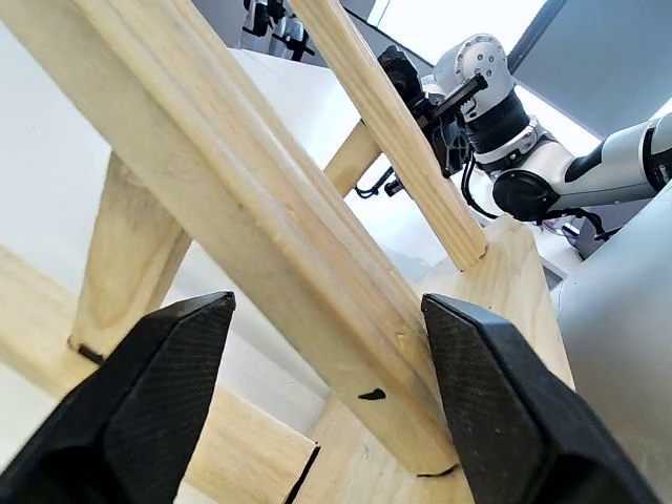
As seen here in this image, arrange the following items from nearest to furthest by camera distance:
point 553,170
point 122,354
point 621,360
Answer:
point 122,354
point 621,360
point 553,170

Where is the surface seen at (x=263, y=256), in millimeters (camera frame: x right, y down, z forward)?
(-17, -4, 74)

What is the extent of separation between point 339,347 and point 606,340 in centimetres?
19.3

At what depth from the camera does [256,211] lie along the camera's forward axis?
0.076 meters

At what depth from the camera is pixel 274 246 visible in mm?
74

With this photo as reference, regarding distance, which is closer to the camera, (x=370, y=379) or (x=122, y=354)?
(x=122, y=354)

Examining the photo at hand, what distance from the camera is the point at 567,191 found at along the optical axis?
14.20 inches

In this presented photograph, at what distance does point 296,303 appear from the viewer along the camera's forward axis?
78 millimetres

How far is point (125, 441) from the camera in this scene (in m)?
0.054

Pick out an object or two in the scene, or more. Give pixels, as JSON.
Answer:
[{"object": "crossbar", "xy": [389, 117]}]

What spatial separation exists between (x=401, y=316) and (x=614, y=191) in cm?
37.0

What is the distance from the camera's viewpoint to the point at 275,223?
0.245 ft

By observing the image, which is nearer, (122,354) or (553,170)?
(122,354)

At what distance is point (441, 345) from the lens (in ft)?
0.256

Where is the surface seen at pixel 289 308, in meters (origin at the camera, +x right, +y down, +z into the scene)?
(-0.012, 0.008, 0.080)

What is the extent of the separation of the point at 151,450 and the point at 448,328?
0.067 m

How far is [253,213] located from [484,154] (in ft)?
1.300

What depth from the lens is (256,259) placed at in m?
0.075
